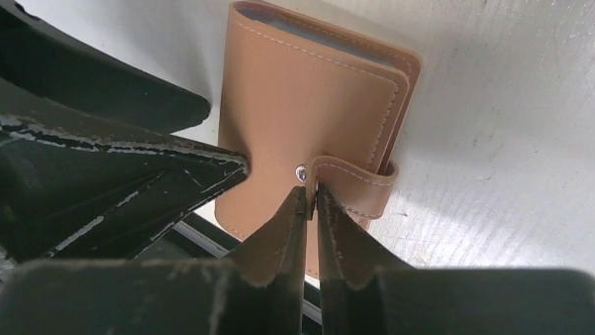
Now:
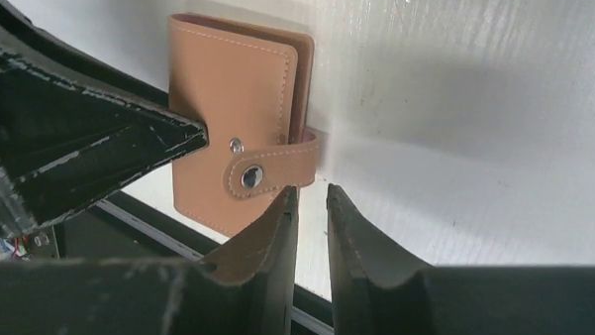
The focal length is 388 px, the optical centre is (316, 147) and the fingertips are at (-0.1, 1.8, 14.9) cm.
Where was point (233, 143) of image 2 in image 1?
[300, 170]
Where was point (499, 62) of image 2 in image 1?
out of view
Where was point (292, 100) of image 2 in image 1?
[391, 134]
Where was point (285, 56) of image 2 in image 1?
[394, 85]
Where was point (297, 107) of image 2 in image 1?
[392, 140]
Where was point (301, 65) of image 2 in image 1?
[408, 94]
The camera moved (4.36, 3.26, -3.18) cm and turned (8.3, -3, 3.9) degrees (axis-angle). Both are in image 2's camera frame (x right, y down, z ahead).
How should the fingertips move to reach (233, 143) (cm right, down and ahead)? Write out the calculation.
Same point in image 1: (300, 170)
Lens distortion: small
Corrected for the turn = (300, 170) rotated by (-8.3, 3, -3.9) degrees = (324, 228)
Parallax in x = 324 - 233 = 91 px
Pixels from centre = 324 - 316 = 8 px
Depth = (focal length * move right - pixels from centre * move ahead) / parallax = (388 * 4.36 - 8 * (-3.18)) / 91 = (1691.68 - (-25.44)) / 91 = 1717.12 / 91 = 18.9 cm
Right of the camera = (x - centre x) * depth / focal length = (233 - 316) * 18.9 / 388 = -4.0 cm
Down from the camera = (y - centre y) * depth / focal length = (143 - 147) * 18.9 / 388 = -0.2 cm
From the fingertips = (right, down, depth) - fingertips = (-4.0, -0.2, 18.9) - (-0.1, 1.8, 14.9) = (-3.9, -2.0, 4.0) cm
If I closed now, would that point be between the fingertips? no
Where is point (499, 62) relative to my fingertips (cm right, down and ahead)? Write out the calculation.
Same point in image 1: out of view, so can't triangulate
Depth ≈ 13.0 cm
Right of the camera = (x - centre x) * depth / focal length = (499 - 316) * 13.0 / 388 = 6.1 cm
Down from the camera = (y - centre y) * depth / focal length = (62 - 147) * 13.0 / 388 = -2.8 cm
From the fingertips = (right, down, depth) - fingertips = (6.1, -2.8, 13.0) - (-0.1, 1.8, 14.9) = (6.2, -4.6, -1.9) cm
If I closed now, would that point be between the fingertips? no
